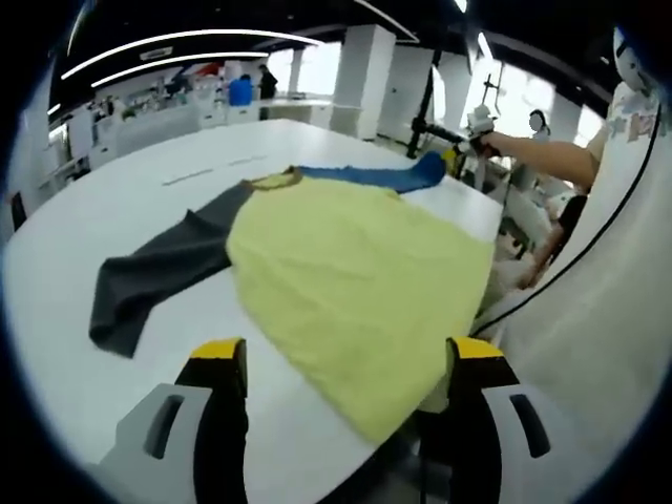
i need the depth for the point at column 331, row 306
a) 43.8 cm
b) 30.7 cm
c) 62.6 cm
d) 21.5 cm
d
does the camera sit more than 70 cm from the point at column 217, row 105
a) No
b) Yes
b
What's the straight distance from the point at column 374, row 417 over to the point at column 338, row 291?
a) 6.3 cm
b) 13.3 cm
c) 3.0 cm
b
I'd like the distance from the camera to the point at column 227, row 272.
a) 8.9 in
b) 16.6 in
a
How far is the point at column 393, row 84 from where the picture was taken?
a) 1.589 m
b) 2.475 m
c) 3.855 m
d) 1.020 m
c
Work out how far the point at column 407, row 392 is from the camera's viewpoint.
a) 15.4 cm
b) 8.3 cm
a
